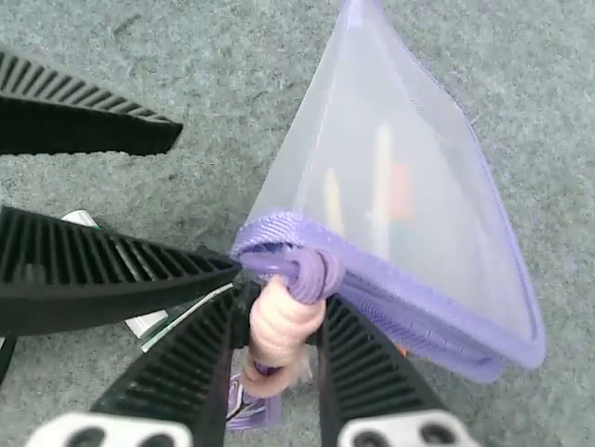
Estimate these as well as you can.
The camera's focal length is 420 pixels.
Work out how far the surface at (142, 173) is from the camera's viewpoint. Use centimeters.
26.9 cm or so.
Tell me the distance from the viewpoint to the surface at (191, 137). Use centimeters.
I'd estimate 28.1 cm.
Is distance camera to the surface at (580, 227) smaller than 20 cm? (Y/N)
N.
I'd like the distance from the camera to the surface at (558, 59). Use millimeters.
It's about 342 mm away.
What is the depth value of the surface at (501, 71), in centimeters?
Approximately 33.0 cm.
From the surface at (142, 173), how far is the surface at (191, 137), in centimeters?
Looks like 4.0 cm.
